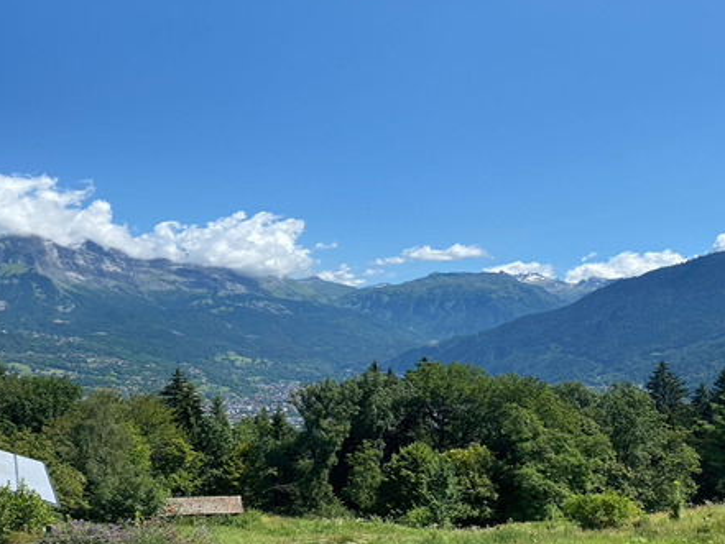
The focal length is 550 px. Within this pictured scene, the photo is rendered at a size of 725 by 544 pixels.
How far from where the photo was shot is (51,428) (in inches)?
2162

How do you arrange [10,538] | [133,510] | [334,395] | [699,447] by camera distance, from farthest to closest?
[699,447], [334,395], [133,510], [10,538]

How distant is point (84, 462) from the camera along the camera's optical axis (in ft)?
150

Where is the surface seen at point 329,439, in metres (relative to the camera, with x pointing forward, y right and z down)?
(53.94, -3.14, 16.48)

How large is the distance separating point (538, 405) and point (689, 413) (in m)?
35.2

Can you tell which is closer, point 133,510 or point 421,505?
point 133,510

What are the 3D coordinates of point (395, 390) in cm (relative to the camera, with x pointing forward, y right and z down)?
(6442, 389, 1398)

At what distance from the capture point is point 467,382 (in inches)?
2490

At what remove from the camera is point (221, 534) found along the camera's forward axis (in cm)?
3538

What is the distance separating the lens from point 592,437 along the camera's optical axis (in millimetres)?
54022

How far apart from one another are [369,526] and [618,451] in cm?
3686

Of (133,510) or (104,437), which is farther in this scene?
(104,437)

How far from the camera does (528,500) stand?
157ft

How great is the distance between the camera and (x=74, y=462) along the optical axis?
153ft

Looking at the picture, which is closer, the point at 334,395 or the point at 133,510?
the point at 133,510

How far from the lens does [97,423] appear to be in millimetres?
51342

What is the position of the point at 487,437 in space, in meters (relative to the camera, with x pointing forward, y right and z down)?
(58.25, 13.24, 17.71)

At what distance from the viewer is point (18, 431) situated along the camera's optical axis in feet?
186

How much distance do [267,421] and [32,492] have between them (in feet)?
155

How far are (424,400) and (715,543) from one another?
4306 centimetres

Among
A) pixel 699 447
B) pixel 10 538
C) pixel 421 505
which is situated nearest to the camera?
pixel 10 538

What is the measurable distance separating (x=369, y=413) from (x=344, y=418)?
3165 millimetres

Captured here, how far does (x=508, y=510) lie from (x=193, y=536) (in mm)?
36256
